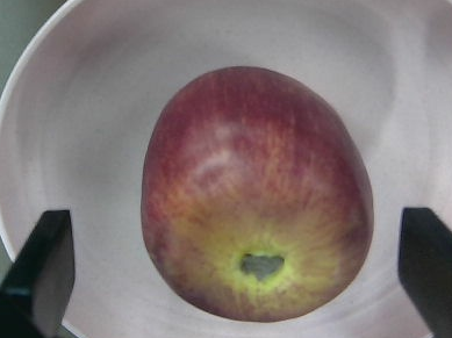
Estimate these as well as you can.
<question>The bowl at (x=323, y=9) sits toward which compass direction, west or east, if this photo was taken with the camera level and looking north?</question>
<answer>east</answer>
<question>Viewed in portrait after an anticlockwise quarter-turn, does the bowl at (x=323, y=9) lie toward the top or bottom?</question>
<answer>top</answer>
